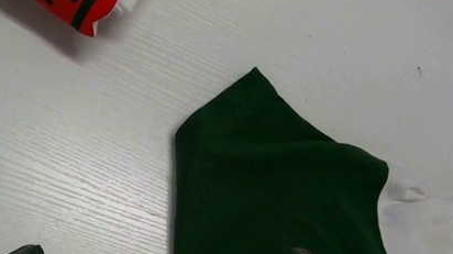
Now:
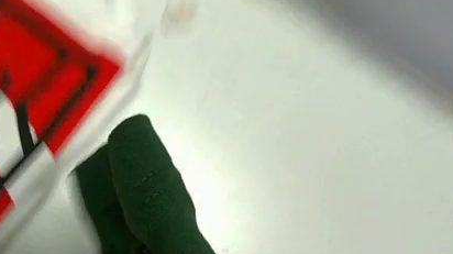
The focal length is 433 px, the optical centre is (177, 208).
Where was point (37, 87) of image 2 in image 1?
out of view
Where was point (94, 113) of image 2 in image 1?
out of view
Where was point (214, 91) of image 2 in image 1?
out of view
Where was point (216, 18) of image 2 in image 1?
out of view
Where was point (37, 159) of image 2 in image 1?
out of view
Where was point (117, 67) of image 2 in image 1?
out of view
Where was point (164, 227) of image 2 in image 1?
moved
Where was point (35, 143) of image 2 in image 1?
out of view
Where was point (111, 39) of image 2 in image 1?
out of view
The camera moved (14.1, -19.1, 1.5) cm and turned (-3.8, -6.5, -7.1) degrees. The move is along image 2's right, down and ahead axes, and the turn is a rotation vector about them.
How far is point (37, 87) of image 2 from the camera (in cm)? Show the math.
In image 1: out of view, so can't triangulate
Depth by eye ≈ 24.9 cm
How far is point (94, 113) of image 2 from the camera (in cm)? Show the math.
In image 1: out of view, so can't triangulate
Depth by eye ≈ 25.6 cm
